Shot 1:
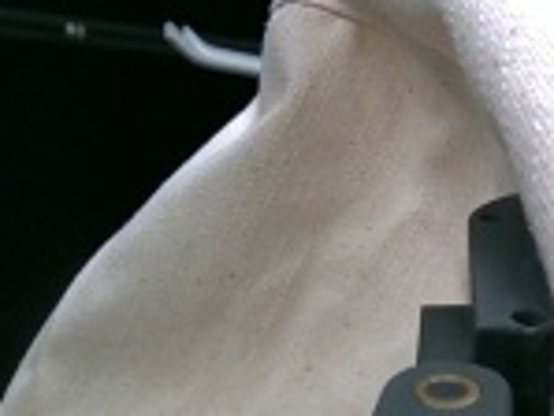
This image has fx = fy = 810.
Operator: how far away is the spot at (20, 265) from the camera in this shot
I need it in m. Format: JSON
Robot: {"value_m": 1.28}
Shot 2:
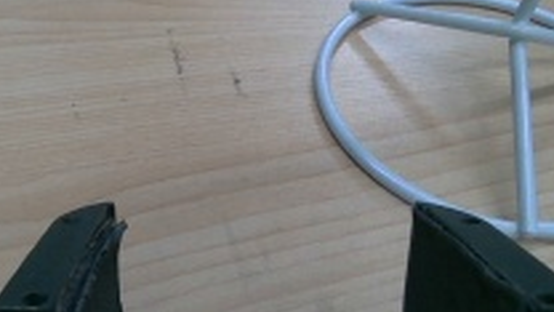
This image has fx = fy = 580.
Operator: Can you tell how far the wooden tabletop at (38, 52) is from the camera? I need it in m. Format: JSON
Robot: {"value_m": 0.23}
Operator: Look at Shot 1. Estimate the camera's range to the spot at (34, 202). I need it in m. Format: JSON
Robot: {"value_m": 1.28}
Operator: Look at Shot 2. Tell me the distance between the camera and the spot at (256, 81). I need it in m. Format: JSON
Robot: {"value_m": 0.23}
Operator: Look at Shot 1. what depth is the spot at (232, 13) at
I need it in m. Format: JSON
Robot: {"value_m": 1.37}
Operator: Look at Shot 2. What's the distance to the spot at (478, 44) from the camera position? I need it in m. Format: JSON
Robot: {"value_m": 0.27}
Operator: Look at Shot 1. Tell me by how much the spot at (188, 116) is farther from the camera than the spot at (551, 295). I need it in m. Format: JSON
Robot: {"value_m": 1.29}
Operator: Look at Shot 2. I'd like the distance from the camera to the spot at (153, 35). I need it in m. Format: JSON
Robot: {"value_m": 0.25}
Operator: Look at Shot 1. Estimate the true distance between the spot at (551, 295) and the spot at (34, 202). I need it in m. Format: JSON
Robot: {"value_m": 1.25}
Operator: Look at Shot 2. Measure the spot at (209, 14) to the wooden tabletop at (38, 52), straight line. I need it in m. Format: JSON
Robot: {"value_m": 0.08}
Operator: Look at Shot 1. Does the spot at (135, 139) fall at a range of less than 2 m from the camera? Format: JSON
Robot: {"value": true}
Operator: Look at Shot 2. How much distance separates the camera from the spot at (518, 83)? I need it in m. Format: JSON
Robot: {"value_m": 0.22}
